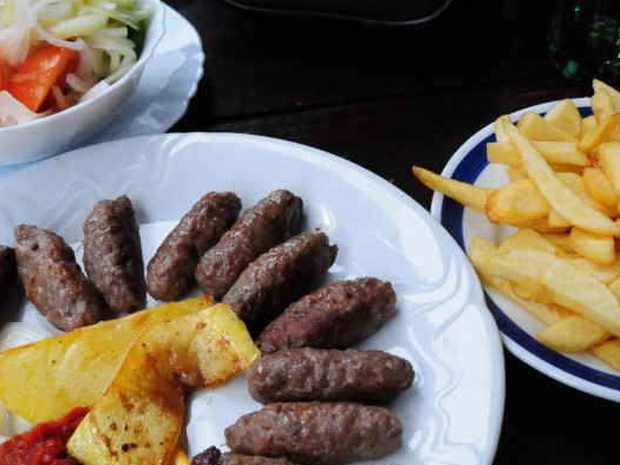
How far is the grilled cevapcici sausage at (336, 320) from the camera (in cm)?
46.1
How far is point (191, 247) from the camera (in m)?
0.50
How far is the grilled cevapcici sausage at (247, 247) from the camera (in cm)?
49.6
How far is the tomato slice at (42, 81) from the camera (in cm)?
53.5
